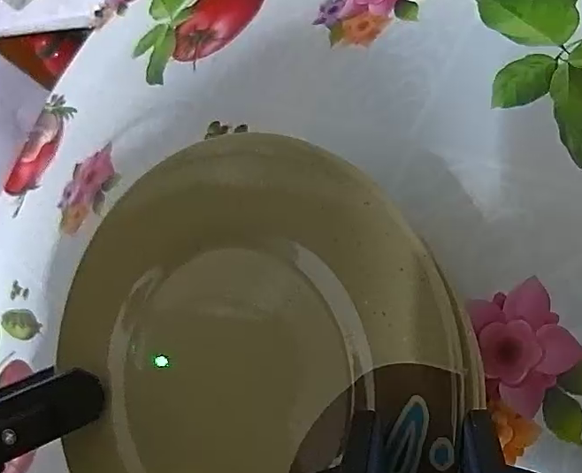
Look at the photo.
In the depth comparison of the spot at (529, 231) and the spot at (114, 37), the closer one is the spot at (529, 231).
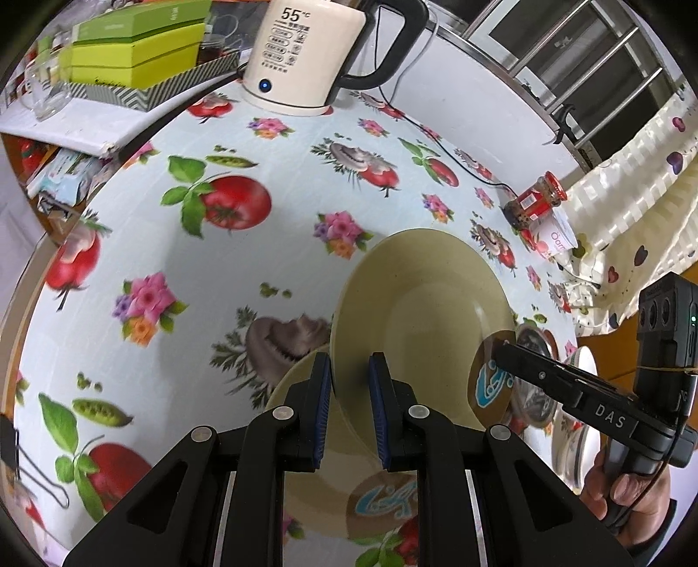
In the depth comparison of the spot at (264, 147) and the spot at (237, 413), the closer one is the spot at (237, 413).
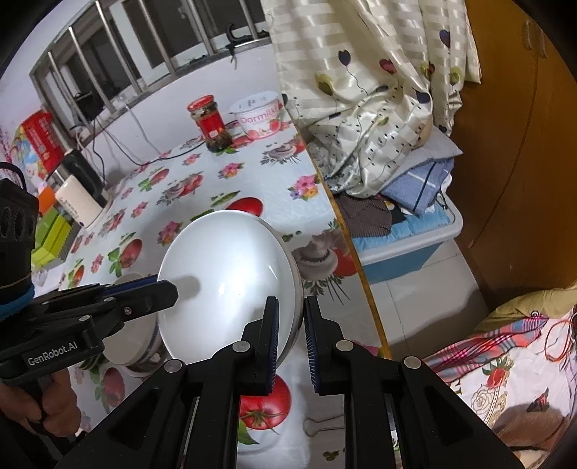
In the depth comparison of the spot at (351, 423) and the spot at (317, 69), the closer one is the spot at (351, 423).
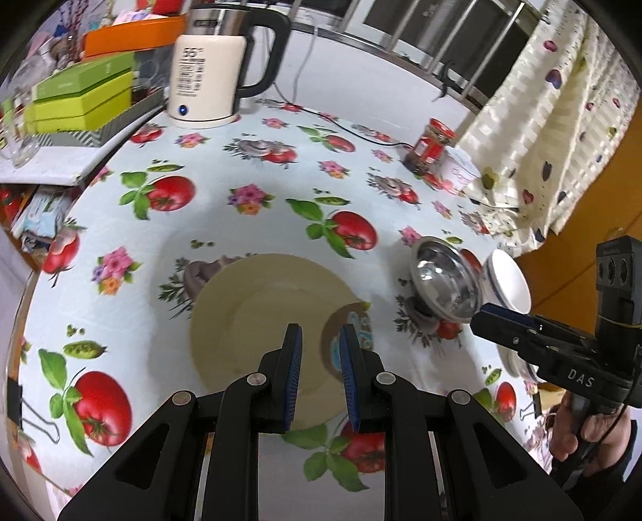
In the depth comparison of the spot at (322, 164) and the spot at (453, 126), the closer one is the spot at (322, 164).
